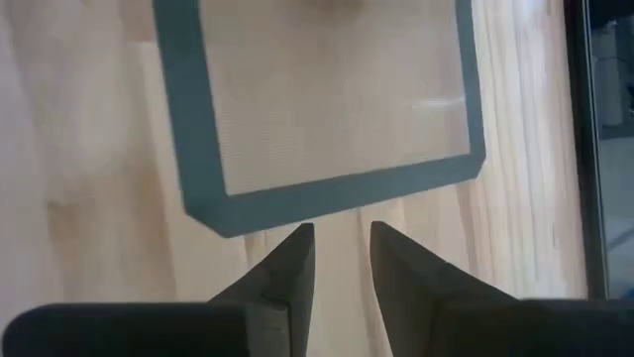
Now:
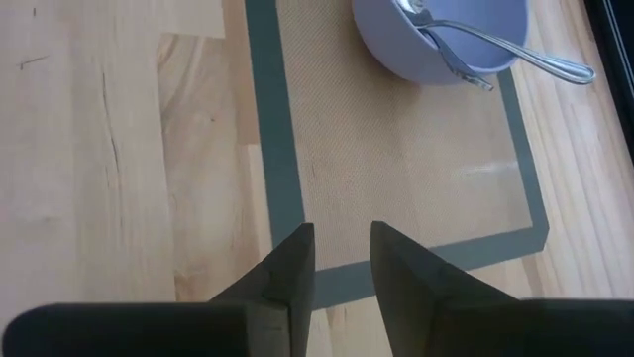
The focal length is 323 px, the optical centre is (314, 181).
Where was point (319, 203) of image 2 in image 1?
[236, 119]
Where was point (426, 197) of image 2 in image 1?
[363, 119]
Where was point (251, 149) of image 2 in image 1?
[145, 47]
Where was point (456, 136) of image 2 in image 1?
[401, 52]
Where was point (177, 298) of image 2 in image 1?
[52, 227]
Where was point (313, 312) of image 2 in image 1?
[229, 240]
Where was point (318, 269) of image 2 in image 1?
[234, 193]
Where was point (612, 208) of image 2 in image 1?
[545, 139]
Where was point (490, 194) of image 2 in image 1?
[432, 119]
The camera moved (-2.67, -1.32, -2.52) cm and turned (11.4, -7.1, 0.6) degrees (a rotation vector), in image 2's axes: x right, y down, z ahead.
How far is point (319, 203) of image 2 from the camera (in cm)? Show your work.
Match in image 1: (236, 119)
Lens distortion: small
With the camera's turn undone = (236, 119) rotated by (-11.4, 7.1, -0.6) degrees = (278, 185)
Parallax in x = 278 − 319 = -41 px
Pixels from centre = 278 − 314 = -36 px
Depth = (focal length × move right − pixels from centre × move ahead) / parallax = (323 × (-2.67) − (-36) × (-2.52)) / (-41) = (-862.41 − 90.72) / (-41) = -953.13 / (-41) = 23.2 cm
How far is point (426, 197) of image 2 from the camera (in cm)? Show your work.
Match in image 1: (363, 119)
Lens distortion: small
With the camera's turn undone = (363, 119) rotated by (-11.4, 7.1, -0.6) degrees = (403, 183)
Parallax in x = 403 − 426 = -23 px
Pixels from centre = 403 − 314 = 89 px
Depth = (focal length × move right − pixels from centre × move ahead) / parallax = (323 × (-2.67) − 89 × (-2.52)) / (-23) = (-862.41 − (-224.28)) / (-23) = -638.13 / (-23) = 27.7 cm
